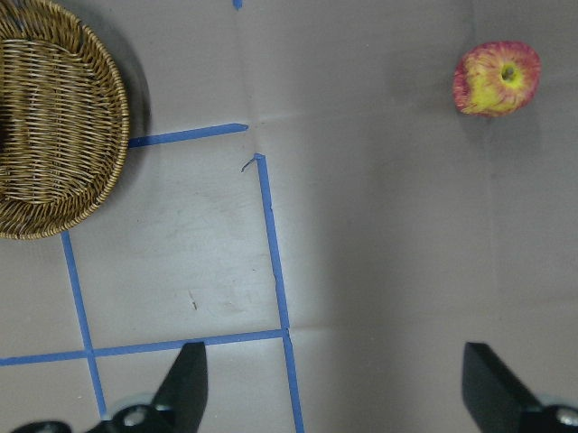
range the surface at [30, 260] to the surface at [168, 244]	16.8cm
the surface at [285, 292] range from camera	48.3cm
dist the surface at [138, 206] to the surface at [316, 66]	24.9cm
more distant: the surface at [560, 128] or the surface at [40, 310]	The surface at [40, 310]
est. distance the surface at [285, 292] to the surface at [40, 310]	29.7cm
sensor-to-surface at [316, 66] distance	43.9cm
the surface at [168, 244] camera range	48.1cm
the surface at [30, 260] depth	49.3cm
